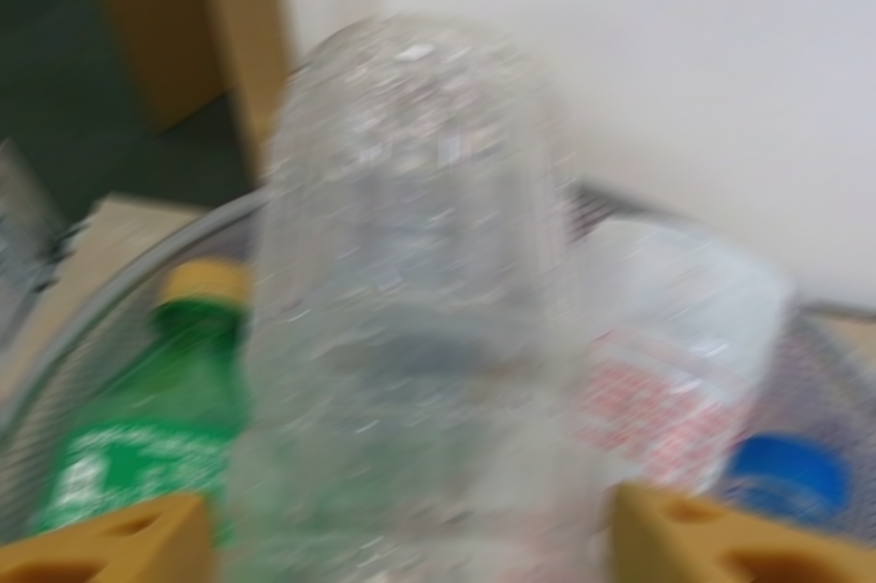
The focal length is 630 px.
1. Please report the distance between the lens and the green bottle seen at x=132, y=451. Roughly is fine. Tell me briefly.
146 mm from the camera.
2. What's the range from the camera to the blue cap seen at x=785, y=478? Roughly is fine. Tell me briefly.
Close to 182 mm.
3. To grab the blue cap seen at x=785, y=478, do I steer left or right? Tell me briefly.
My answer: right.
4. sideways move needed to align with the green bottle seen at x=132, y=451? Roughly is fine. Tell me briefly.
It's 63 mm left.
